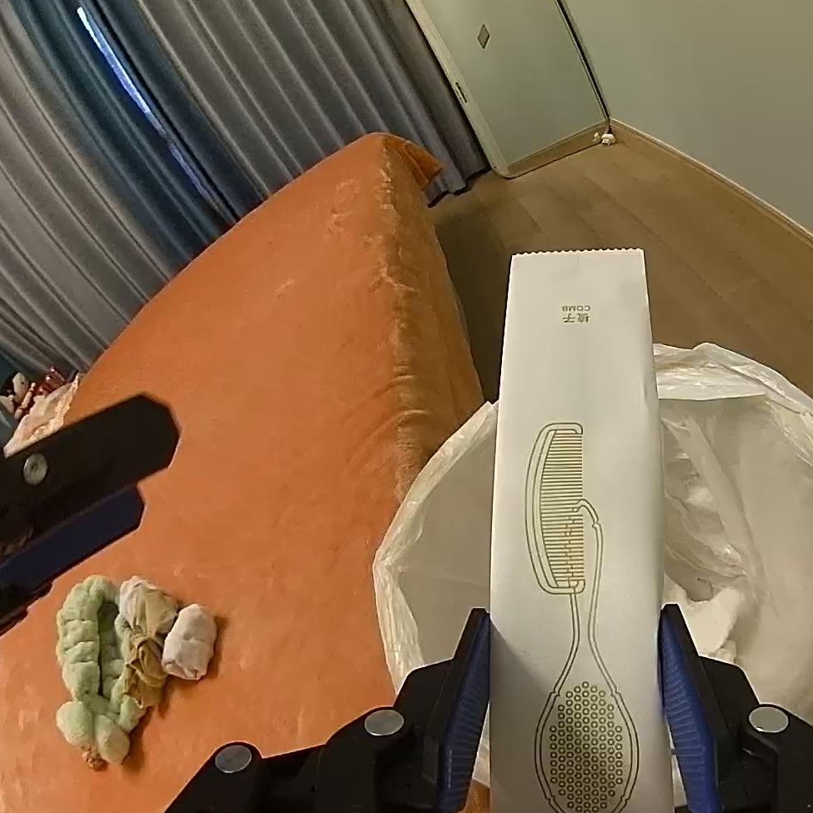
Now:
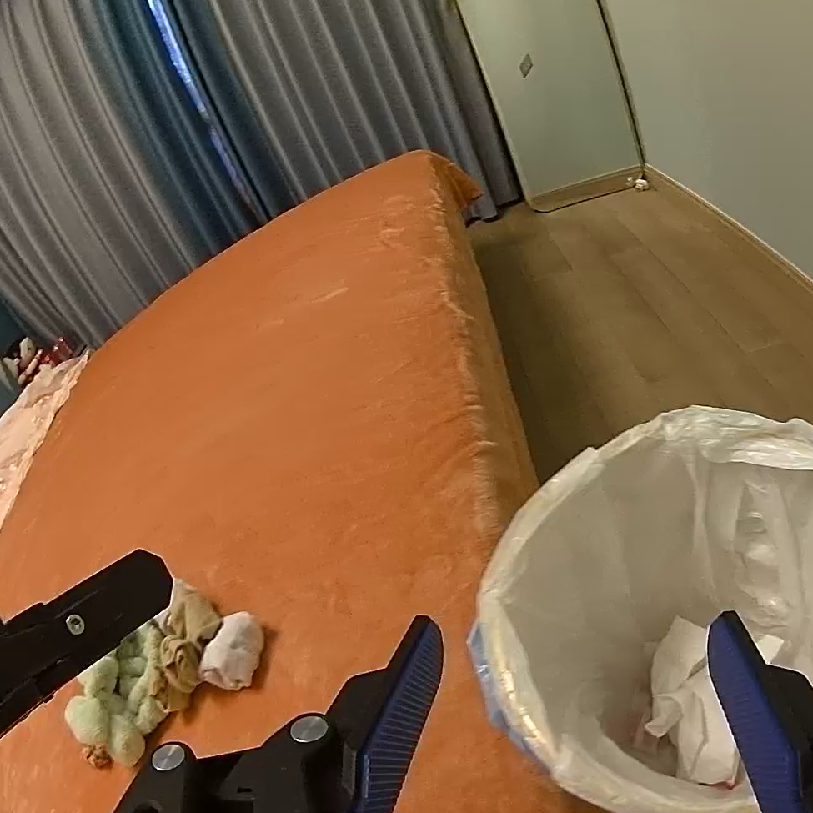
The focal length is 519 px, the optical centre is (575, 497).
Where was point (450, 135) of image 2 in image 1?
[408, 115]
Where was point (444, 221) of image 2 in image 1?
[391, 199]
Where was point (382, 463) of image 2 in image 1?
[315, 444]
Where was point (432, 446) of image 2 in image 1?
[359, 421]
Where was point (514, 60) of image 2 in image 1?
[470, 33]
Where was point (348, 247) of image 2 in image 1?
[301, 238]
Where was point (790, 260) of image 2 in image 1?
[762, 197]
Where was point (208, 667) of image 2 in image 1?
[167, 660]
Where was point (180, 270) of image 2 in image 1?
[158, 283]
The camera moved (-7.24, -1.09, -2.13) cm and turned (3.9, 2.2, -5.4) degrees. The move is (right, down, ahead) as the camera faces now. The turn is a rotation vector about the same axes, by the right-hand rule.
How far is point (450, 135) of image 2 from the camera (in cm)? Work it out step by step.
Same point in image 1: (408, 115)
Lens distortion: too large to triangulate
Depth by eye ≈ 151.9 cm
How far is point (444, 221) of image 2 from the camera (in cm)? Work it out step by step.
Same point in image 1: (391, 199)
Lens distortion: too large to triangulate
Depth by eye ≈ 81.7 cm
